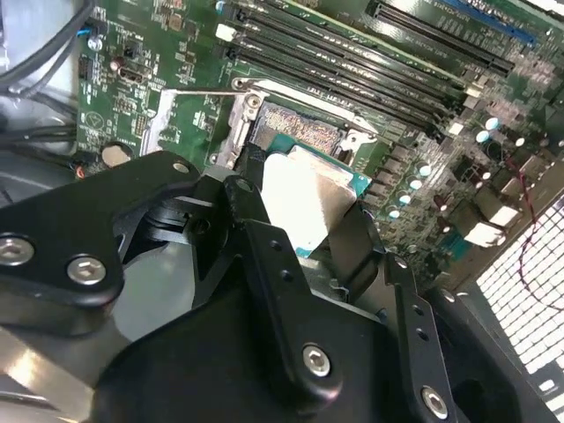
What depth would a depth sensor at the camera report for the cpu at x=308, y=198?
5.8 inches.

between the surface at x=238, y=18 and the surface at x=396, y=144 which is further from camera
The surface at x=396, y=144.

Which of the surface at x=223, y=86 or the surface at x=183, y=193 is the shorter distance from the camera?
The surface at x=183, y=193.

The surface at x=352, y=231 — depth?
5.6 inches.

